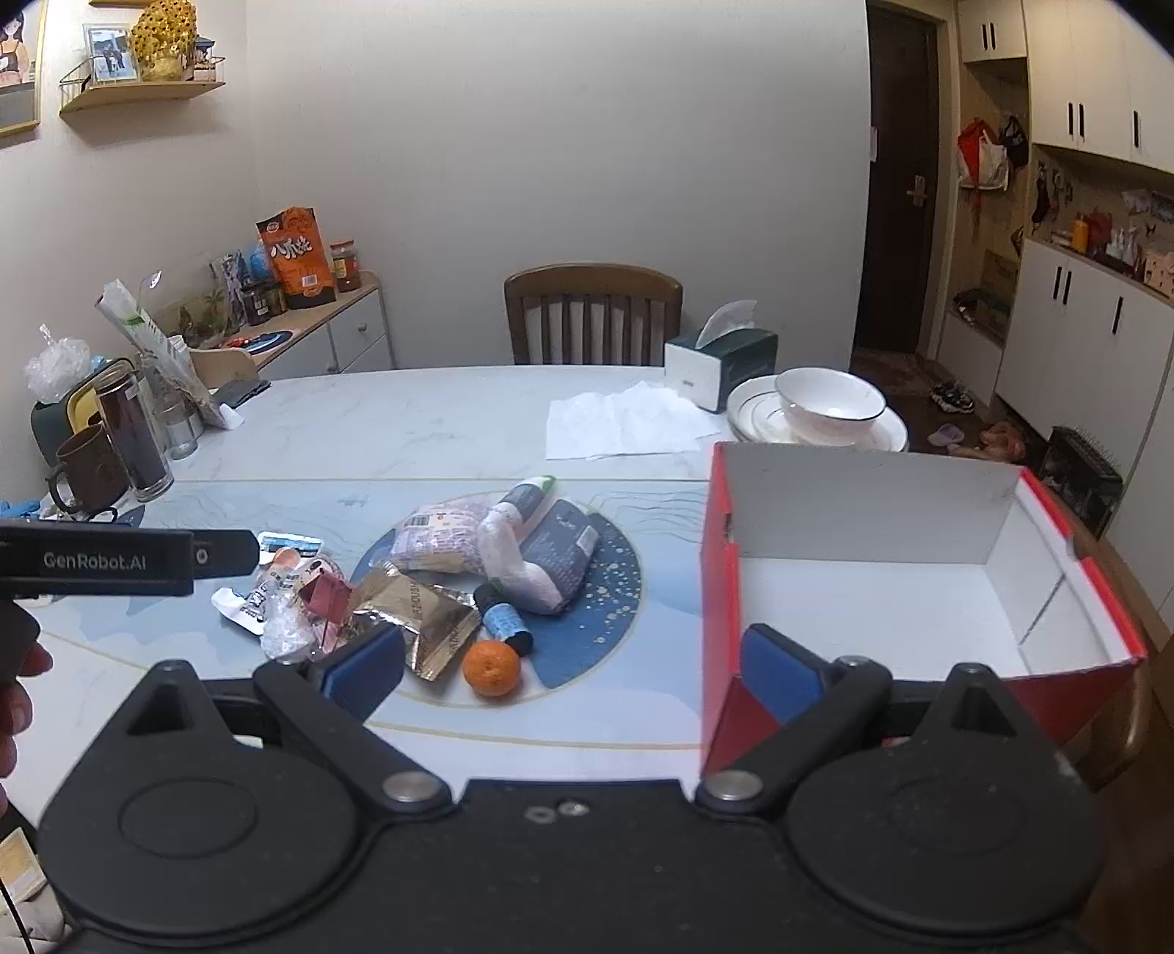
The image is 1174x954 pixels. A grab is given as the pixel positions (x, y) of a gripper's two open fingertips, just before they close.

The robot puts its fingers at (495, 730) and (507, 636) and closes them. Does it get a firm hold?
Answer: No

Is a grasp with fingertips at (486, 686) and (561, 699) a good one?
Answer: No

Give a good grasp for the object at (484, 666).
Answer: [[454, 690], [536, 669]]

